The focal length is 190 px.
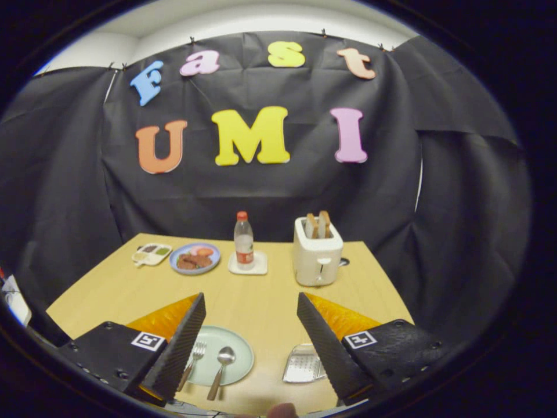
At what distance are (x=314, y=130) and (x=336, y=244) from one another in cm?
57.5

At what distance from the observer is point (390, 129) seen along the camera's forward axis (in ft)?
2.287

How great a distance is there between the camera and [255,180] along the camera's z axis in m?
0.826

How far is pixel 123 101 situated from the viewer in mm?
659

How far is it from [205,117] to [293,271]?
33.48 inches

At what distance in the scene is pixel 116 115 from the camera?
0.675 m

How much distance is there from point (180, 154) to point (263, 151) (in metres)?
0.408

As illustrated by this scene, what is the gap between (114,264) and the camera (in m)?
0.496

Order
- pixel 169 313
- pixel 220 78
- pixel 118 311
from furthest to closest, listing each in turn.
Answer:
1. pixel 220 78
2. pixel 118 311
3. pixel 169 313

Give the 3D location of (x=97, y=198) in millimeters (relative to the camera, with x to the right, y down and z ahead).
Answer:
(-1075, -82, 715)

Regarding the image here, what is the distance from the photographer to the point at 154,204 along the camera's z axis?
2.804ft

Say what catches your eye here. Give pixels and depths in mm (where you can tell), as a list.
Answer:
- wire cutlery holder (301, 364)
- pale green plate (236, 348): 279 mm
- wooden table (259, 296): 469 mm
- white toaster (317, 255): 463 mm
- white coaster (259, 267): 594 mm
- bottle (243, 240): 551 mm

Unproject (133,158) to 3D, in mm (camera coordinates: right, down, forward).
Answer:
(-802, -339, 784)

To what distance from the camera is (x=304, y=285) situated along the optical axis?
514 mm

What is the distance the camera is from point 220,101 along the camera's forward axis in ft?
2.367

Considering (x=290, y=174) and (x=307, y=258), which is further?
(x=290, y=174)

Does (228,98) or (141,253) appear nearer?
(141,253)

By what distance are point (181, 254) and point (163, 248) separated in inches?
5.25
